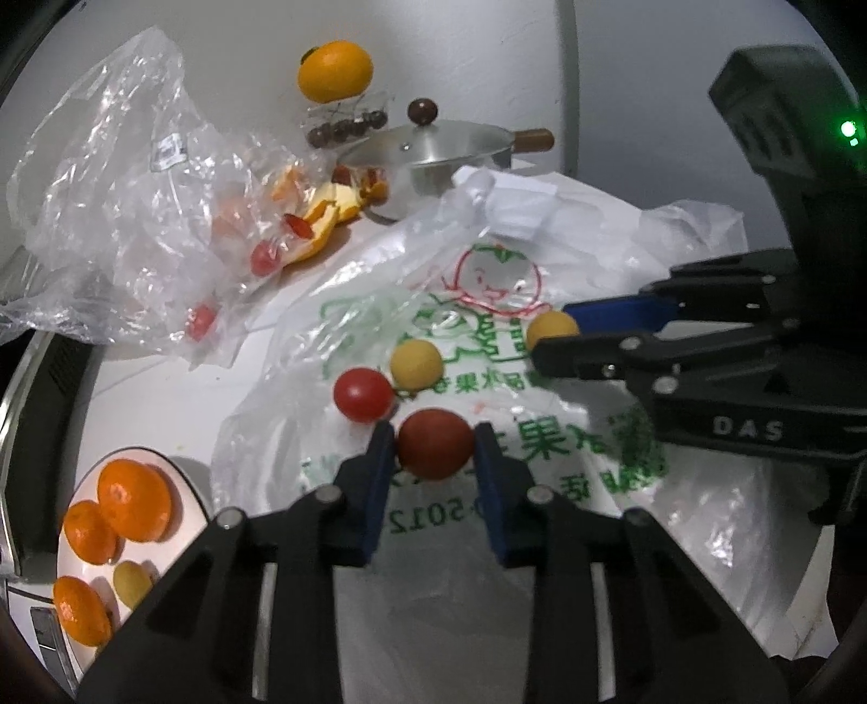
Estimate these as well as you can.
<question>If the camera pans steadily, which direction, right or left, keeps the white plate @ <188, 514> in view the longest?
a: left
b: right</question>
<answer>a</answer>
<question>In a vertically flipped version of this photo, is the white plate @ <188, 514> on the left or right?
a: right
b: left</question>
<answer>b</answer>
